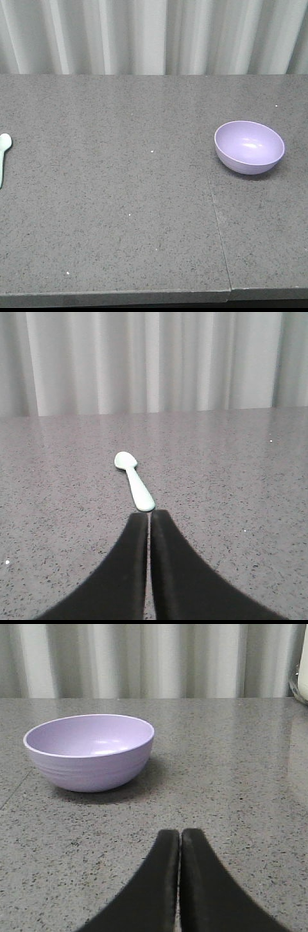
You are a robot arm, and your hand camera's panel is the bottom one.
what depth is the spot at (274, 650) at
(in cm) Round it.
75 centimetres.
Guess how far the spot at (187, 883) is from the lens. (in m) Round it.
0.09 metres.
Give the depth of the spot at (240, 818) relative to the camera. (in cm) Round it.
35 centimetres.
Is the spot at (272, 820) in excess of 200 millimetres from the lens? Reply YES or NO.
YES.
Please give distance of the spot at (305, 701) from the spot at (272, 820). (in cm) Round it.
42 centimetres.
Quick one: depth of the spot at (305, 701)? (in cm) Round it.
69 centimetres.
